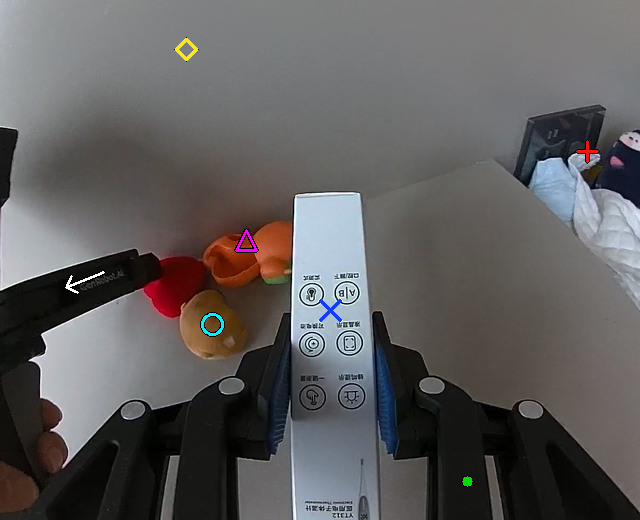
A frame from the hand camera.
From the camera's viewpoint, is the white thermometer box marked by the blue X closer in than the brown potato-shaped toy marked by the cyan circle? Yes
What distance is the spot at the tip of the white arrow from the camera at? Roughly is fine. Approx. 0.10 m
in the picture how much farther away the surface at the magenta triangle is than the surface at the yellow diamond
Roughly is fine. Approx. 0.08 m
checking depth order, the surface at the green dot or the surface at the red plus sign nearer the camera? The surface at the green dot
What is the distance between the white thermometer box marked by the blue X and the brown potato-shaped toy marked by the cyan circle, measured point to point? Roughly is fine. Approx. 0.10 m
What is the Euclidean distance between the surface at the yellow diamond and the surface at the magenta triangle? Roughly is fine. Approx. 0.13 m
